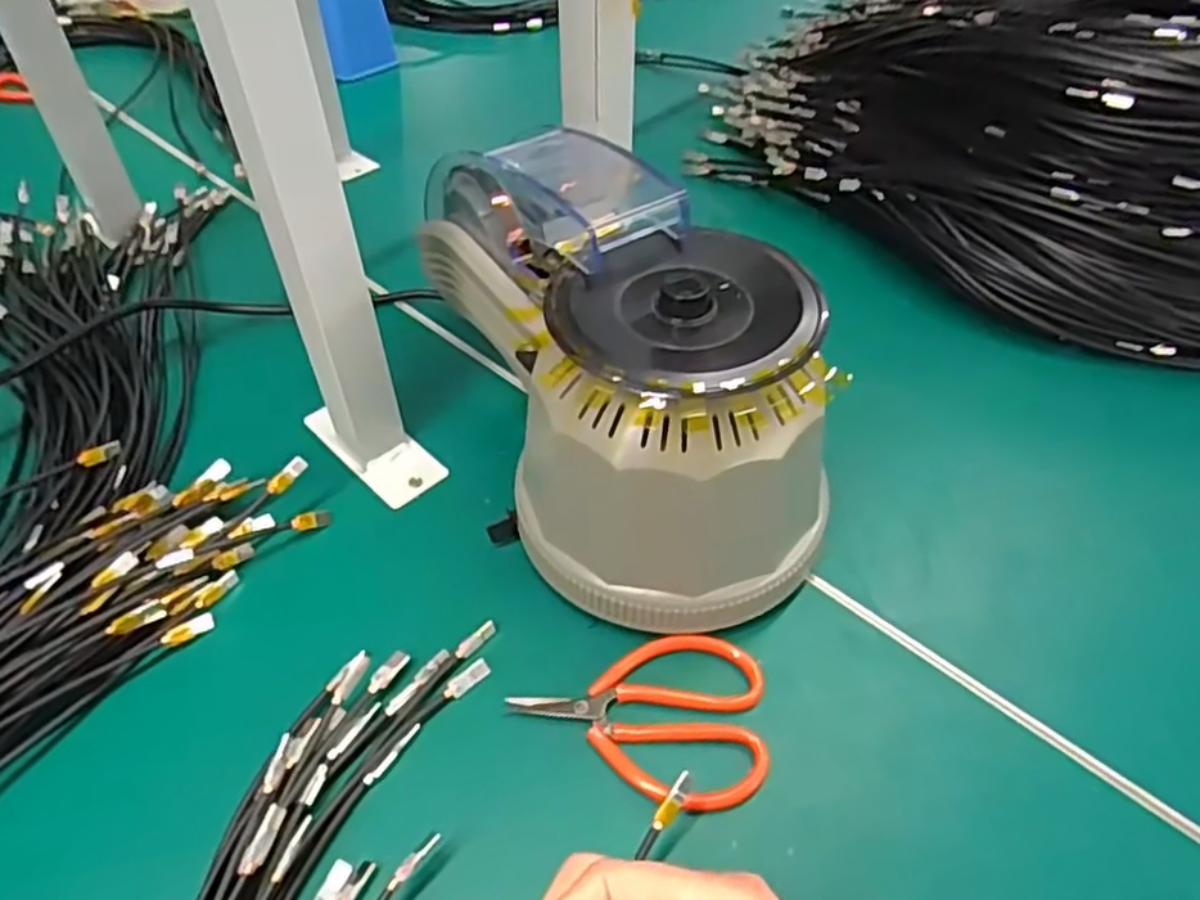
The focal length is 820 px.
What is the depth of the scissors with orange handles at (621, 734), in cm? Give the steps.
Endpoints: (506, 698), (762, 697)
Actual size ≈ 11.4 cm
Size in pixels = √((762 − 506)² + (698 − 697)²) = 256 px
Depth = focal length × actual size ÷ size in pixels = 820 × 11.4 ÷ 256 = 36.5 cm
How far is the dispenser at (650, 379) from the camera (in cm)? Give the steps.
Endpoints: (625, 150), (628, 629)
Actual size ≈ 22.3 cm
Size in pixels = √((628 − 625)² + (629 − 150)²) = 479 px
Depth = focal length × actual size ÷ size in pixels = 820 × 22.3 ÷ 479 = 38.2 cm
